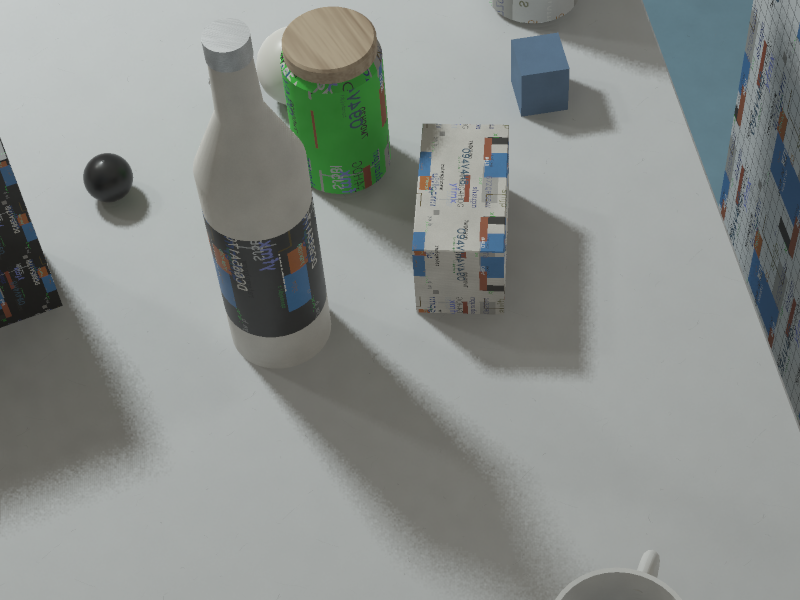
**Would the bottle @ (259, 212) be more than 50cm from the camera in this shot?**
Yes.

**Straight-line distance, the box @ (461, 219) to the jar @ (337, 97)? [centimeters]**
approx 13.3cm

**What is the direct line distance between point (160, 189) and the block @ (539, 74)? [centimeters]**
About 32.2cm apart.

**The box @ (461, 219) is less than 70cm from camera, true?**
No.

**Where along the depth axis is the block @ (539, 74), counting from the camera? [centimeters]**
The camera is 127.5cm from the block @ (539, 74).

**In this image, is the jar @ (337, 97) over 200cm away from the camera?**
No.

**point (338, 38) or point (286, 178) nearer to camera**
The nearer one is point (286, 178).

